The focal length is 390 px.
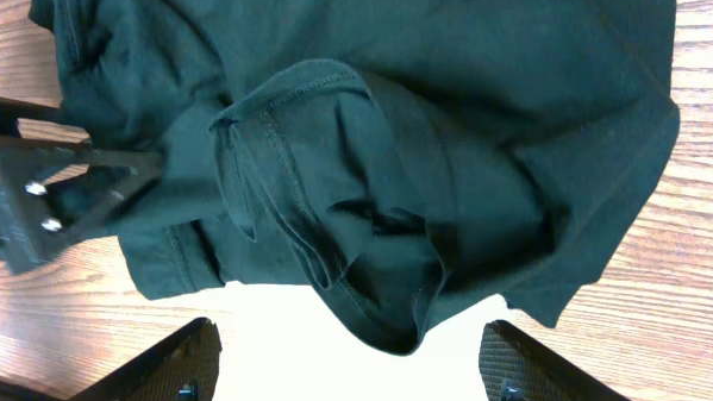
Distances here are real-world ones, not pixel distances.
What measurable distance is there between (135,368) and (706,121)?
0.889 ft

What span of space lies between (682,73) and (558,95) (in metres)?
0.070

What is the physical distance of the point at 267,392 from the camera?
0.367m

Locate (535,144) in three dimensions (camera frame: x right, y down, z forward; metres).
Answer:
(0.086, -0.027, 0.187)

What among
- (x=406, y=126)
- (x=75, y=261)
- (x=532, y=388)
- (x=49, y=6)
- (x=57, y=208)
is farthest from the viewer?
(x=75, y=261)

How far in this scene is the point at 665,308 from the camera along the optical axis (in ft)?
0.804

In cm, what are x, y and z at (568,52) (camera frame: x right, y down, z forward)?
(10.1, -7.1, 18.5)

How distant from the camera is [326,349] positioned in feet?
1.076

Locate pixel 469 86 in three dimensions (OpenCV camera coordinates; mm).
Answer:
(58, -59, 199)

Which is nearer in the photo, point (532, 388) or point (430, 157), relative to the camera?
point (532, 388)

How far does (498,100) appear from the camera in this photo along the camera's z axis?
19.7 centimetres

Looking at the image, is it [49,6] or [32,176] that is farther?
[49,6]

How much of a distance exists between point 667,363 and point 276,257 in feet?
0.885

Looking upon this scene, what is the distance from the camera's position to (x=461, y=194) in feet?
0.621

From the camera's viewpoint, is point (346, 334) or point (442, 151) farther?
point (346, 334)

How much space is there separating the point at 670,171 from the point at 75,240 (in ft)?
1.085

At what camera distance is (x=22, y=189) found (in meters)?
0.179

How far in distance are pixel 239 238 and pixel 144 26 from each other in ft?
0.474

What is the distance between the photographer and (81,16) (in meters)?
0.234

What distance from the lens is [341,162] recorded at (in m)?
0.200

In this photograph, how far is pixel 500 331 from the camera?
0.086 meters

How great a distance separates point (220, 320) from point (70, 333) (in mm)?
204

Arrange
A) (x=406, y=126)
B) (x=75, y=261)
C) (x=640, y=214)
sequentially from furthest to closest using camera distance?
(x=75, y=261) > (x=640, y=214) > (x=406, y=126)
